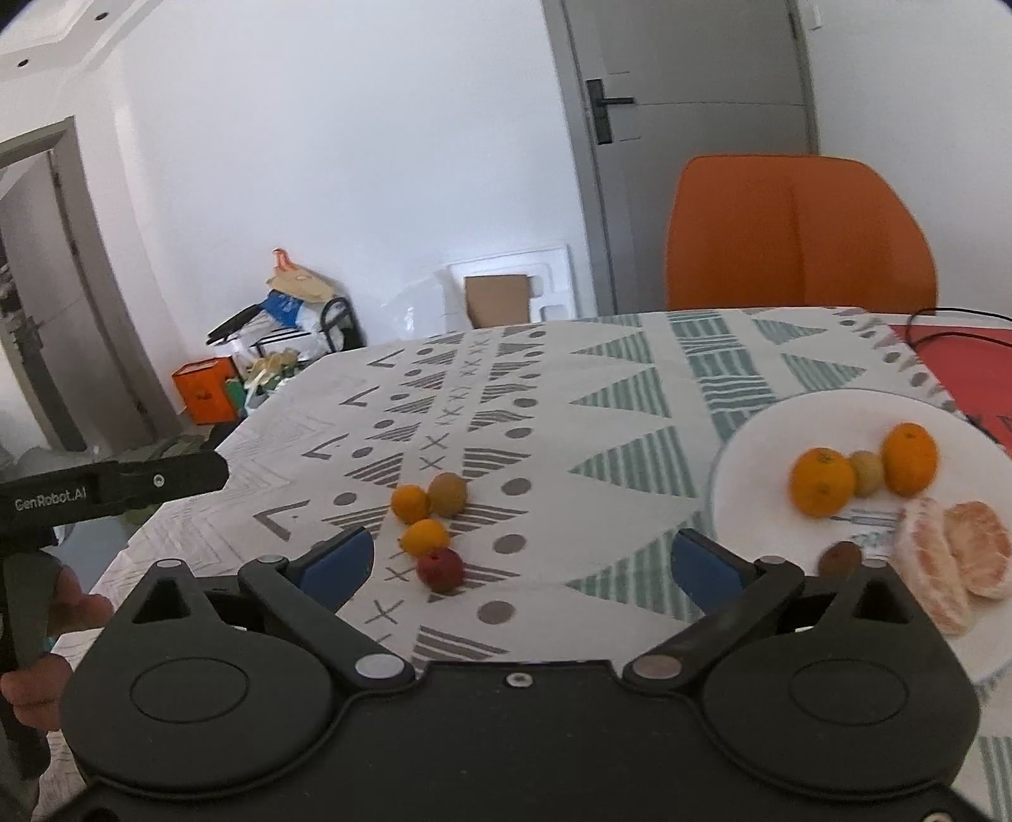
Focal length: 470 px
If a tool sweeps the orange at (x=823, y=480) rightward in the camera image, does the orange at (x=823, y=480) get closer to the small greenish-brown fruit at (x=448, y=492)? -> no
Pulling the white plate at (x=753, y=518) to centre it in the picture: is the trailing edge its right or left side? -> right
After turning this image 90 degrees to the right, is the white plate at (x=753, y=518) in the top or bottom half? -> bottom
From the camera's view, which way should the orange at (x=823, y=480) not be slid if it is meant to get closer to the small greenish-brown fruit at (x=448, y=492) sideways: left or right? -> right
